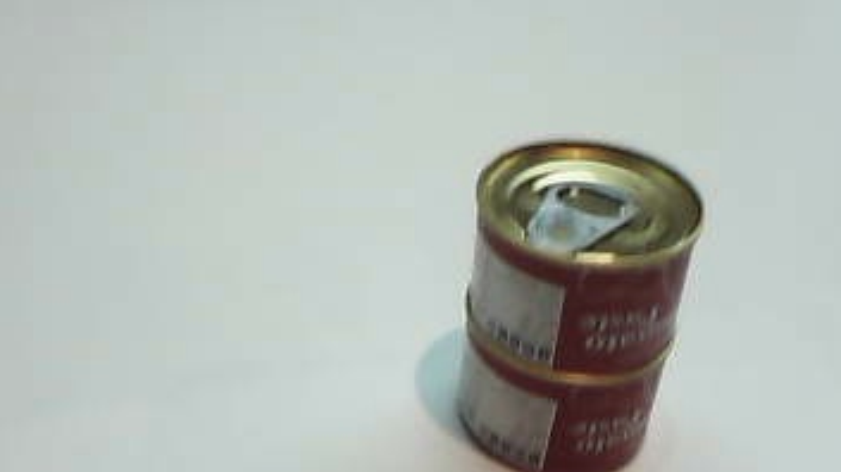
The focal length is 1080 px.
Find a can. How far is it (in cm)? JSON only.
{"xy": [584, 225], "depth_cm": 24.8}
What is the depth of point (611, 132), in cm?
43.5
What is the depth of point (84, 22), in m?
0.49
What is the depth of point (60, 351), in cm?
31.3
